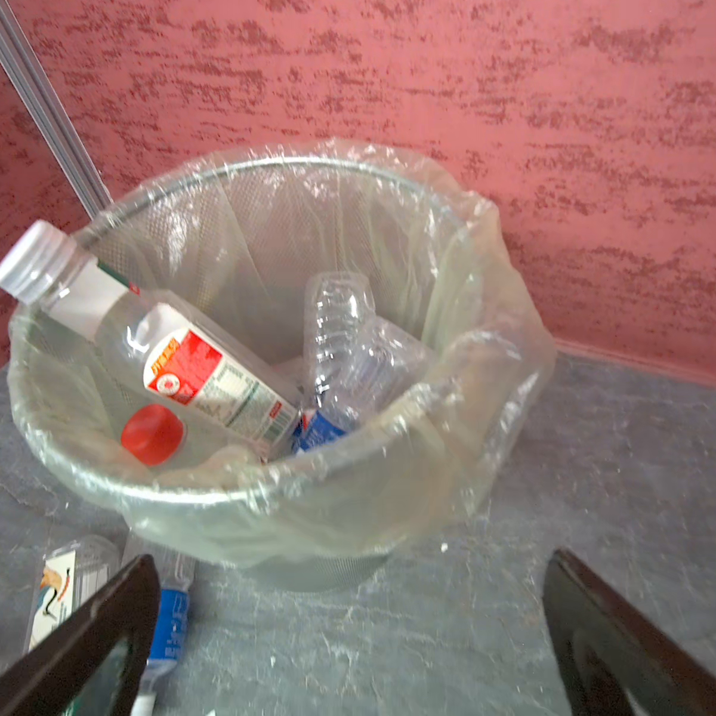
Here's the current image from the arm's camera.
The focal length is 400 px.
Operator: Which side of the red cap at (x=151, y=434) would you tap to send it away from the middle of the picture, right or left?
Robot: right
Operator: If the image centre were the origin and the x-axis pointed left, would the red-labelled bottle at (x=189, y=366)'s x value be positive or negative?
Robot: positive
